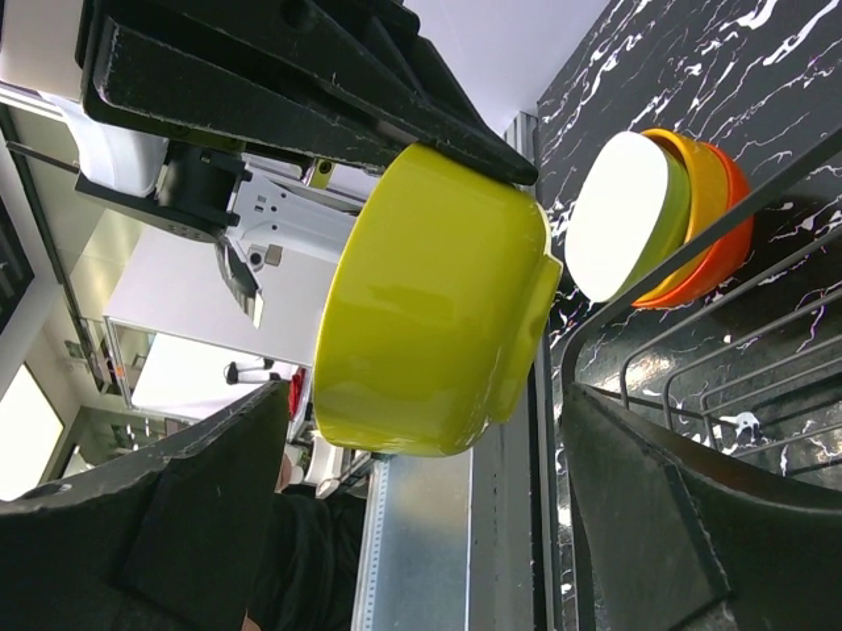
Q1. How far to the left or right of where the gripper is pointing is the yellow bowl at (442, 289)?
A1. right 0.6 centimeters

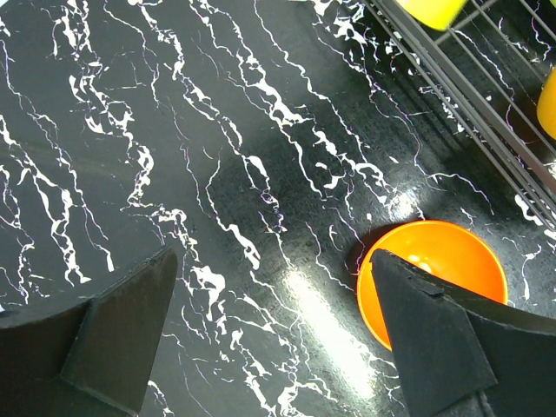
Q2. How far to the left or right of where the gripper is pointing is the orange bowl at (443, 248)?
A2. right 14.4 centimeters

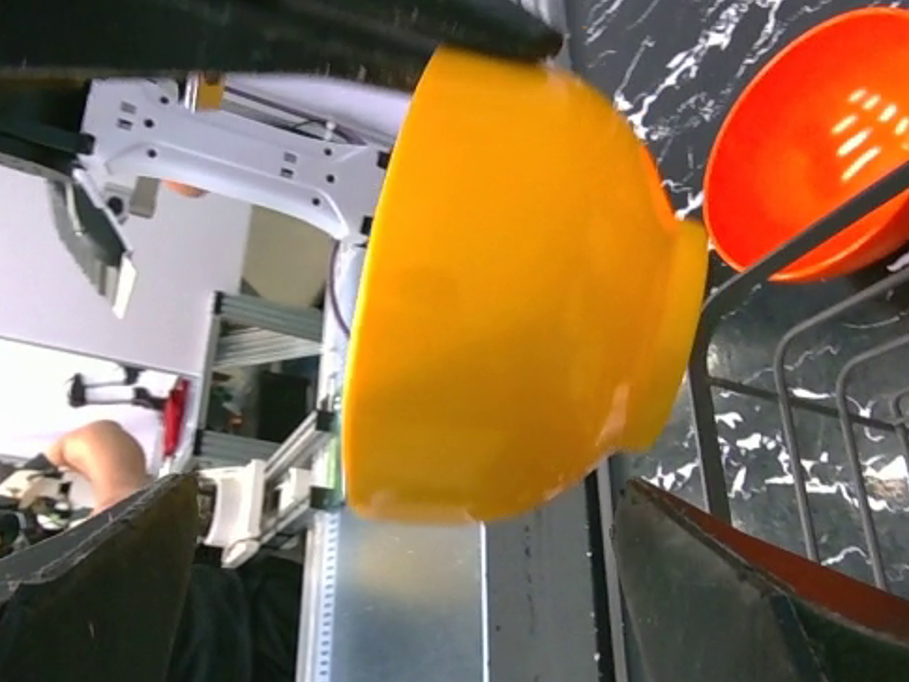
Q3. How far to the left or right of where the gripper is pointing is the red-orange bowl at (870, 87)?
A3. right 19.9 centimeters

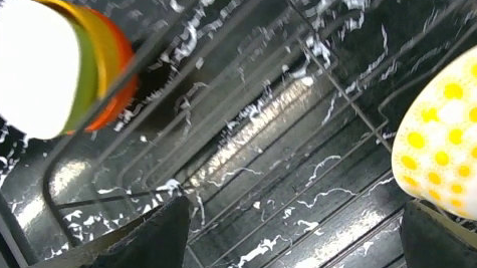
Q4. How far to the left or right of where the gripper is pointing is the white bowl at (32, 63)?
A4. left 20.6 centimeters

